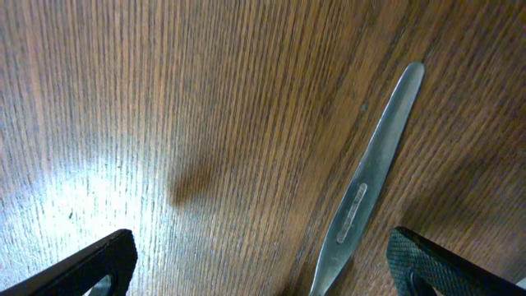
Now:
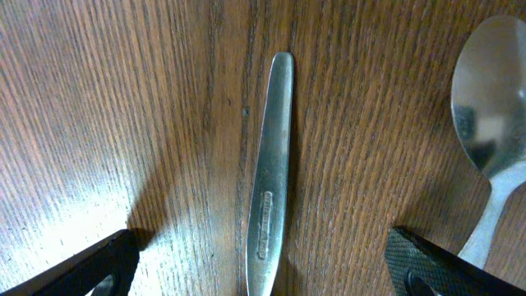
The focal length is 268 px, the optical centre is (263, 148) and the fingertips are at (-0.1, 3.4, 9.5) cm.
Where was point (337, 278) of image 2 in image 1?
[387, 279]
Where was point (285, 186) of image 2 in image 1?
[382, 182]
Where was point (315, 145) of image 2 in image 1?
[413, 151]
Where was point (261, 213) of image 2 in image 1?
[352, 201]
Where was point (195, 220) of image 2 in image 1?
[279, 195]
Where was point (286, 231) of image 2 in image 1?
[367, 223]
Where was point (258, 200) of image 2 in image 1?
[353, 189]
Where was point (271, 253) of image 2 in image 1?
[348, 240]
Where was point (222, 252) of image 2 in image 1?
[292, 231]
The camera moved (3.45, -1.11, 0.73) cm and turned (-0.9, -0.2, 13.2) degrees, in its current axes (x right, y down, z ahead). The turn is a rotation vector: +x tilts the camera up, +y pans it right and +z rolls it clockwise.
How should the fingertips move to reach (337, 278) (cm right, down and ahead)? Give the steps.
Same point in image 1: (387, 279)
Lens distortion: small
Without the rotation = (387, 279) rotated by (0.9, 0.2, -13.2) degrees = (413, 242)
Disparity in x = 413 - 337 = 76 px
Pixels from centre = 413 - 263 = 150 px
Depth = (focal length * move right - pixels from centre * move ahead) / disparity = (268 * 3.45 - 150 * 0.73) / 76 = (924.6 - 109.5) / 76 = 815.1 / 76 = 10.7 cm
Right of the camera = (x - centre x) * depth / focal length = (337 - 263) * 10.7 / 268 = 3.0 cm
Down from the camera = (y - centre y) * depth / focal length = (278 - 148) * 10.7 / 268 = 5.2 cm
Offset = (right, down, depth) - fingertips = (3.0, 5.2, 10.7) - (-0.1, 3.4, 9.5) = (3.1, 1.8, 1.2) cm
Between the fingers? no
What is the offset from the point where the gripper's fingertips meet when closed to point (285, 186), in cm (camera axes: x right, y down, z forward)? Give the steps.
Same point in image 1: (382, 182)
Lens distortion: small
Without the rotation = (382, 182) rotated by (0.9, 0.2, -13.2) degrees = (387, 150)
Disparity in x = 387 - 285 = 102 px
Pixels from centre = 387 - 263 = 124 px
Depth = (focal length * move right - pixels from centre * move ahead) / disparity = (268 * 3.45 - 124 * 0.73) / 102 = (924.6 - 90.52) / 102 = 834.08 / 102 = 8.2 cm
Right of the camera = (x - centre x) * depth / focal length = (285 - 263) * 8.2 / 268 = 0.7 cm
Down from the camera = (y - centre y) * depth / focal length = (186 - 148) * 8.2 / 268 = 1.2 cm
Offset = (right, down, depth) - fingertips = (0.7, 1.2, 8.2) - (-0.1, 3.4, 9.5) = (0.8, -2.2, -1.3) cm
Between the fingers? no
